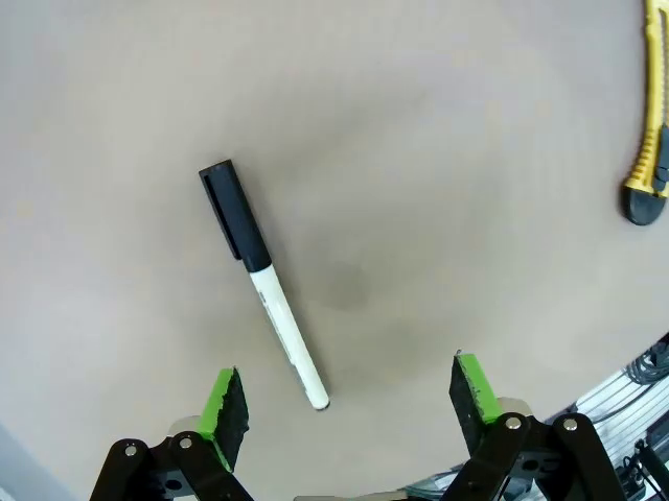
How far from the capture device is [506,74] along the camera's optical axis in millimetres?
147

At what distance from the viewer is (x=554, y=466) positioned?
0.08m

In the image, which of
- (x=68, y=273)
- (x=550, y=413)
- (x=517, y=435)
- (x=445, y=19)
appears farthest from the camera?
(x=550, y=413)

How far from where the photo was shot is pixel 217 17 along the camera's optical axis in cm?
13.9

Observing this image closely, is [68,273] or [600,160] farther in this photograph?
[68,273]

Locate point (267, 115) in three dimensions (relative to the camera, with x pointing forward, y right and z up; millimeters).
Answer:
(155, -28, 60)

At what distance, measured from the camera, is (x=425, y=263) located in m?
0.18

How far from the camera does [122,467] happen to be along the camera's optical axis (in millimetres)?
78

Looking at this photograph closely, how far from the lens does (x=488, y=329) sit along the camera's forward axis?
0.19 metres

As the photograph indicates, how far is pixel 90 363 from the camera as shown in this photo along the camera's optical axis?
20.1 centimetres

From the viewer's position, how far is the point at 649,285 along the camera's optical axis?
0.603 feet

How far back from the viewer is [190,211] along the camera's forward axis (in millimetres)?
169

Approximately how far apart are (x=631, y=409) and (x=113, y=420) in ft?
2.17

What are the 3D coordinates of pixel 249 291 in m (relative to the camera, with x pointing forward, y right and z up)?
(0.182, -0.041, -0.019)

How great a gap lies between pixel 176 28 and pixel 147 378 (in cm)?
19.3

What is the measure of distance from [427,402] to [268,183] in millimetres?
152

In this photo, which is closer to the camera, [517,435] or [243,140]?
[517,435]

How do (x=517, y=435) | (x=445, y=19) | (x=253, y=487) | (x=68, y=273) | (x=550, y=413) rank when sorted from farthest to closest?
(x=253, y=487) → (x=550, y=413) → (x=68, y=273) → (x=445, y=19) → (x=517, y=435)

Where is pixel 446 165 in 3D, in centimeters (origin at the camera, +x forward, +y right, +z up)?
(16.2, 5.2, 4.0)

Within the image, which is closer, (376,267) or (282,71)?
(282,71)

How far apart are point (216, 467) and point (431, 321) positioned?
0.442 ft

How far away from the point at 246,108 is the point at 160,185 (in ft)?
0.18
